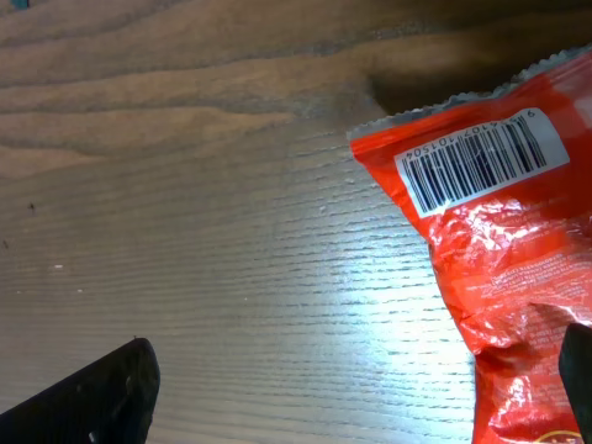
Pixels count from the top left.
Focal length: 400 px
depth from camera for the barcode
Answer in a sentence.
Its depth is about 11.2 centimeters.

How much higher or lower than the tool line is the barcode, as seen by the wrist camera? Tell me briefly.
Looks like 4.2 centimeters up.

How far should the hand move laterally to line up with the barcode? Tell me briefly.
Best guess: 4.1 centimeters to the right.

